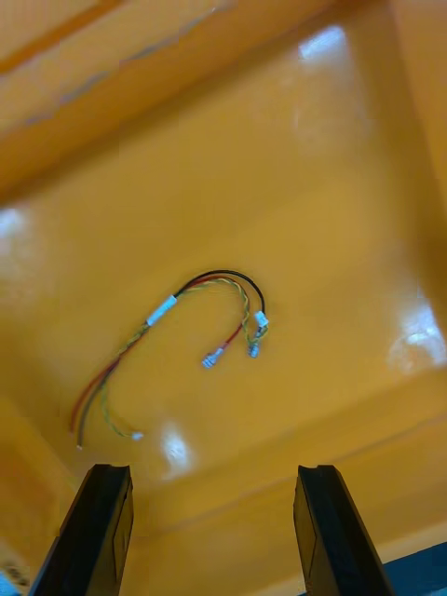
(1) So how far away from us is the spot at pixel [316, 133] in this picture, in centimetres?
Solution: 19.7 centimetres
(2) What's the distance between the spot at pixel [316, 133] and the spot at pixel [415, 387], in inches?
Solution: 7.1 inches
